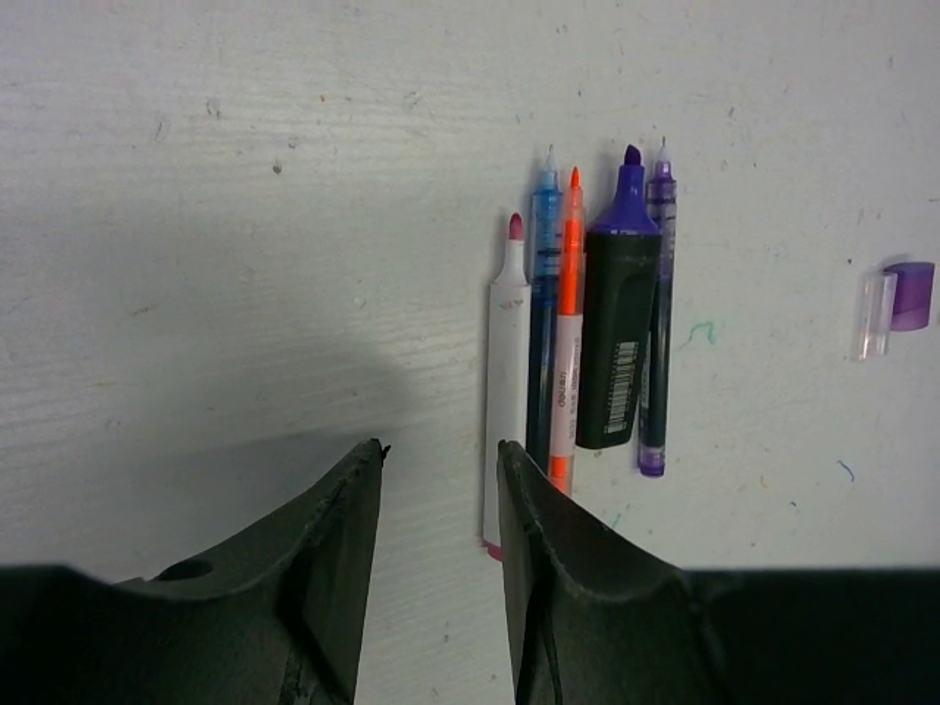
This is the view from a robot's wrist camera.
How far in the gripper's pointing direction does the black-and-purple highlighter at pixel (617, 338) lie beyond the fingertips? Roughly 4.6 centimeters
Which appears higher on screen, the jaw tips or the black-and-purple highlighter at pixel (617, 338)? The black-and-purple highlighter at pixel (617, 338)
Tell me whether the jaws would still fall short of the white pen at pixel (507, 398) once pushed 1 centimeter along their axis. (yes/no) Yes
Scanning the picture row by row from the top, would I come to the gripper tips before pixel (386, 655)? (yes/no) Yes
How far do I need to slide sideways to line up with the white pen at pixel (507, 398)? 1.7 centimeters right
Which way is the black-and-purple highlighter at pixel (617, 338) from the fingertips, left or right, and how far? 5.3 centimeters right
